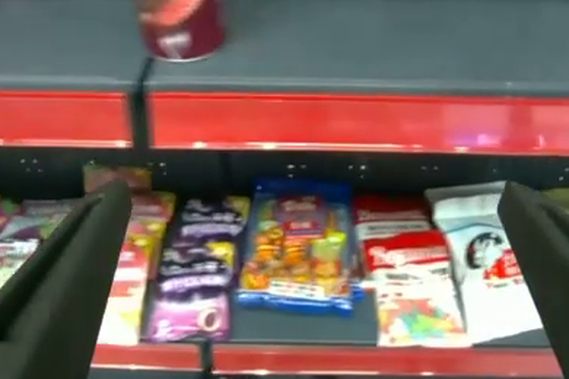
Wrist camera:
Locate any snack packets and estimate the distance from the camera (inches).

(298, 261), 27.6 inches

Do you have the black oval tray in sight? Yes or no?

no

